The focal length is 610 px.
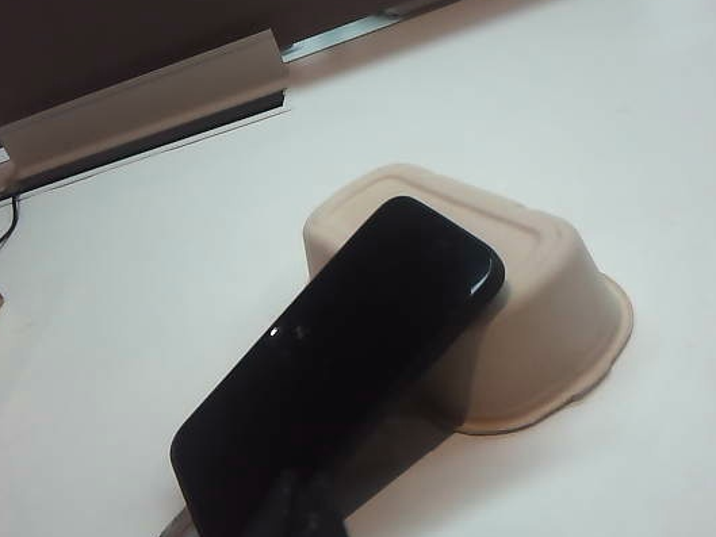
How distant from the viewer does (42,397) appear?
1.269 ft

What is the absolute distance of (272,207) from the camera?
18.87 inches

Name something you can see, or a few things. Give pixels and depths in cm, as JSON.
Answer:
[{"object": "phone", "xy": [343, 369], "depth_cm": 24.9}, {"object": "raised lid", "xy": [140, 112], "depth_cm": 73.6}]

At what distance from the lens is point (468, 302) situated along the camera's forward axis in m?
0.23

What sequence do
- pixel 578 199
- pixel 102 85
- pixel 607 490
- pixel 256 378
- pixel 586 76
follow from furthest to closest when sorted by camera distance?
pixel 102 85
pixel 586 76
pixel 578 199
pixel 256 378
pixel 607 490

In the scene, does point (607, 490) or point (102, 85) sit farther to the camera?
point (102, 85)

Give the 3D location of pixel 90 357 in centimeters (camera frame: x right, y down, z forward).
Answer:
(-17.4, 5.8, 40.3)

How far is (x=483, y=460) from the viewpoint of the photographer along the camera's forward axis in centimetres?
25.0

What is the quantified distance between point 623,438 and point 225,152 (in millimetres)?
468

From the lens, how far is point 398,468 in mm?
261

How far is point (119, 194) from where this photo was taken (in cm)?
60.8

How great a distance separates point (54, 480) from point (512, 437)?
0.24 metres

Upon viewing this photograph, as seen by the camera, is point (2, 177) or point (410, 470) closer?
point (410, 470)

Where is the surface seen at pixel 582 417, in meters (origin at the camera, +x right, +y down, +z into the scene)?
(0.091, 0.060, 0.250)

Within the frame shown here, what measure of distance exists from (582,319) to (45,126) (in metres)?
0.71

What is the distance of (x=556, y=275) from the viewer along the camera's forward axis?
246mm

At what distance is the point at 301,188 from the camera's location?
48.9cm

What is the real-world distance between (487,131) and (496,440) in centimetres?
27.1
